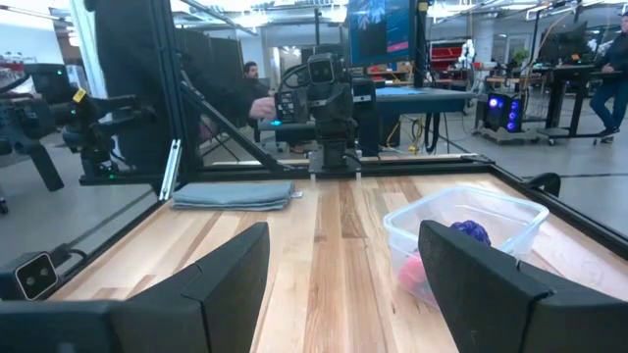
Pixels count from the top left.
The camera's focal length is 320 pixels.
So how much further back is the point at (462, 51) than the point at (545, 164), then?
Around 3.8 feet, I think.
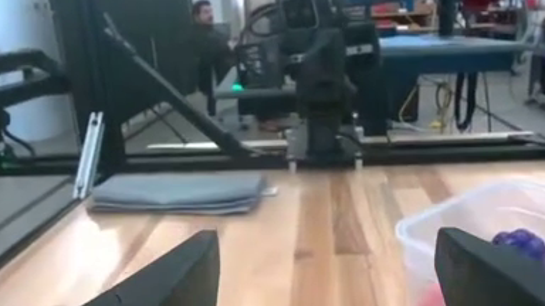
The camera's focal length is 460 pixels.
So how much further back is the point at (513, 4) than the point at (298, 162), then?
Around 12.9 feet, I think.
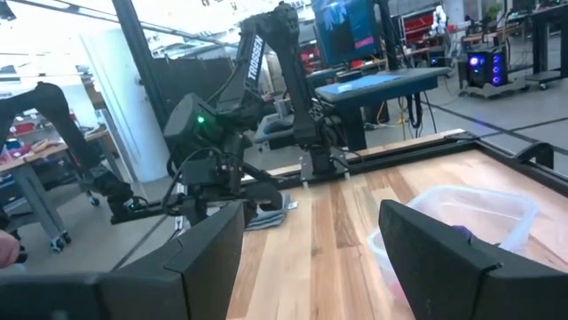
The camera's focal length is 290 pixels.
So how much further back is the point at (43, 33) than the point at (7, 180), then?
Around 2.9 feet, I think.
